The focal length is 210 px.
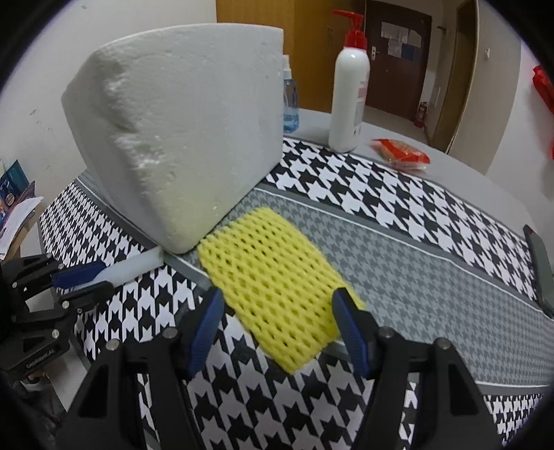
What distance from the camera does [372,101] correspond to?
2712 millimetres

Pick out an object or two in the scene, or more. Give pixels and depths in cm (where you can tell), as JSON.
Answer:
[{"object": "door", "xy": [399, 45]}, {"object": "yellow foam net", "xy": [277, 283]}, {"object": "bench", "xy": [432, 269], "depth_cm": 14.3}, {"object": "pump bottle", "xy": [348, 100], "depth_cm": 20.0}]

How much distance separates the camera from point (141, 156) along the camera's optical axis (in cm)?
8.8

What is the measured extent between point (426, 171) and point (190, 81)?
299mm

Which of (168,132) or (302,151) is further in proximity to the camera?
(302,151)

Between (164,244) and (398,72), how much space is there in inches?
146.44

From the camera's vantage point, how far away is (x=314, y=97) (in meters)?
1.417

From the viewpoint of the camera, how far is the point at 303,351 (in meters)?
0.109

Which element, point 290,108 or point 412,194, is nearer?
point 412,194

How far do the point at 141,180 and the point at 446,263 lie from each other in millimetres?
240

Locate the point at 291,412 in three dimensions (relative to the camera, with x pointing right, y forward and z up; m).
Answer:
(0.008, 0.089, -0.099)

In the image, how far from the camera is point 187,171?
12.2 cm

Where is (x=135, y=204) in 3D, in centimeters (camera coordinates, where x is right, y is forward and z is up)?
(-10.2, 12.7, 2.2)

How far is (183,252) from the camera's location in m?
0.156

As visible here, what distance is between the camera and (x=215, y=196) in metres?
0.158

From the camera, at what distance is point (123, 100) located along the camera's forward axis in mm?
63

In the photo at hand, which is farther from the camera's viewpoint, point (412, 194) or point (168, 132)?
point (412, 194)

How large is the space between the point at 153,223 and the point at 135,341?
0.288 ft
